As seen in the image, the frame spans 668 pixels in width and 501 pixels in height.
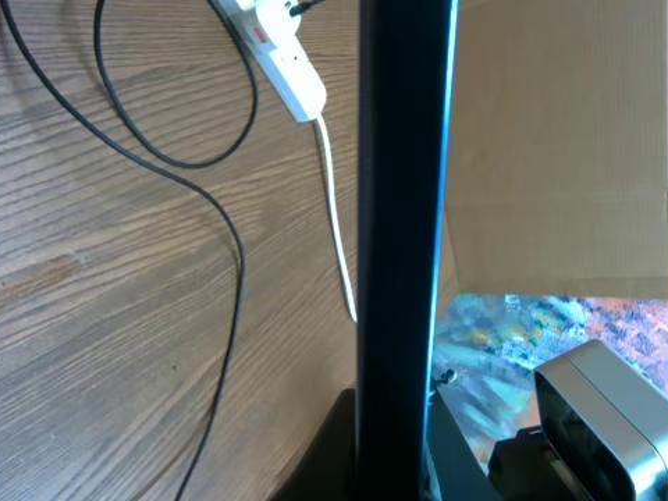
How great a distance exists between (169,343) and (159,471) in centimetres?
11.7

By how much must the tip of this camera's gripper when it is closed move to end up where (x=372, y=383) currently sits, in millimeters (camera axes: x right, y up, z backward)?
(-2, 15, 32)

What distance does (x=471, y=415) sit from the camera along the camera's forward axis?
1.214 meters

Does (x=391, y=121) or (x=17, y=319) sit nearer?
(x=391, y=121)

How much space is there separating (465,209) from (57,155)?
2.573ft

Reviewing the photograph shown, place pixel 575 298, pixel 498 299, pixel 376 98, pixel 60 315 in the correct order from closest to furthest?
pixel 376 98
pixel 60 315
pixel 575 298
pixel 498 299

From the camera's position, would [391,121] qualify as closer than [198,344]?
Yes

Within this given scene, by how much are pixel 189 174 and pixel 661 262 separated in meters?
0.844

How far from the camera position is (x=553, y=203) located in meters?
0.869

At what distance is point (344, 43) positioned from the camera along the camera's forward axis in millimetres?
695

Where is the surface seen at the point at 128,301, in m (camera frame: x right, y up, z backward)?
(-0.179, -0.045, -0.411)

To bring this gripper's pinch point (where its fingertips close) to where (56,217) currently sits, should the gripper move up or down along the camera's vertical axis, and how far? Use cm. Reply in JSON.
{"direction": "up", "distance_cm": 5.9}

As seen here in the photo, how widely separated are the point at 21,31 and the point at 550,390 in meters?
0.422

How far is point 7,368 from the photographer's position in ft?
1.113

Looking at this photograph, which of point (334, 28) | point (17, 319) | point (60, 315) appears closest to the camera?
point (17, 319)

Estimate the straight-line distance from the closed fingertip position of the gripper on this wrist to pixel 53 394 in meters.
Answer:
0.354

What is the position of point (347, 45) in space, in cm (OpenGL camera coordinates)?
(2.1, 31.7, -69.8)

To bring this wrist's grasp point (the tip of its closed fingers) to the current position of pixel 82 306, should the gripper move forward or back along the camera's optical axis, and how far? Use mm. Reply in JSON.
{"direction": "forward", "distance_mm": 285}

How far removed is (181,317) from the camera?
0.454 meters

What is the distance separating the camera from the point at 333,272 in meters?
0.655

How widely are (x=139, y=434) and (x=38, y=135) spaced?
26.2 cm

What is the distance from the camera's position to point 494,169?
2.969 feet

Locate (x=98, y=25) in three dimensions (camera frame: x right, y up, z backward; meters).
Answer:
(-0.195, 0.187, -0.391)

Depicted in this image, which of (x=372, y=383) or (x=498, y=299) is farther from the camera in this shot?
(x=498, y=299)

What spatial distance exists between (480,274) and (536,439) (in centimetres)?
87.5

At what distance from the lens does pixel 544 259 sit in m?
0.919

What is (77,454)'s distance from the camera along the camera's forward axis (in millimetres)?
373
